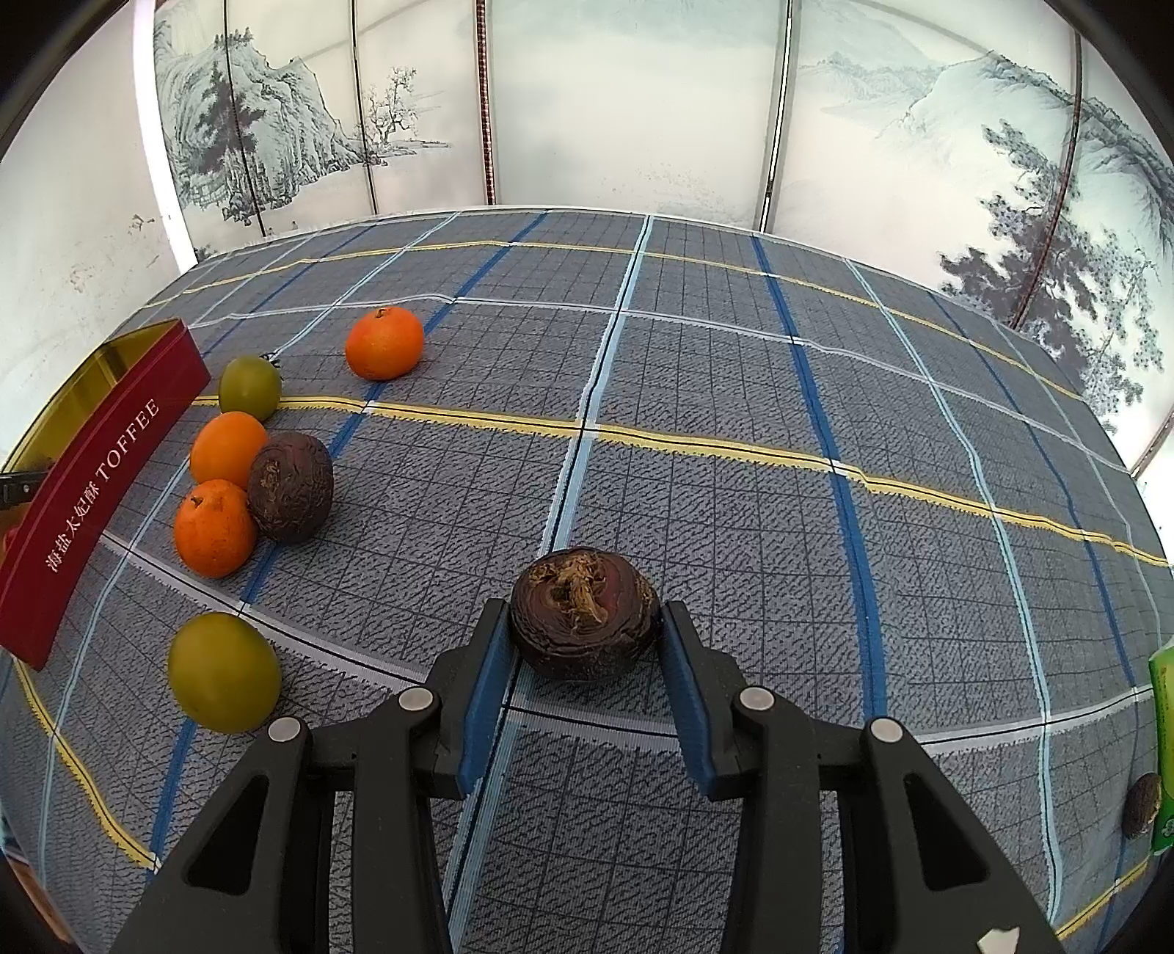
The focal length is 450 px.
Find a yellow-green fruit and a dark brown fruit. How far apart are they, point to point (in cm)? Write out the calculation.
Yellow-green fruit: at (250, 382), depth ≈ 16.9 cm
Dark brown fruit: at (585, 614), depth ≈ 10.4 cm
Offset in the image plane ≈ 18.0 cm
Depth offset = 16.9 - 10.4 = 6.5 cm
Distance = √(offset in the image plane² + depth offset²) = √(18.0² + 6.5²) = 19.1 cm
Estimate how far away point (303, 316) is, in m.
0.264
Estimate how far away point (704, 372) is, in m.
0.207
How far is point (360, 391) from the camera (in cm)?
19.9
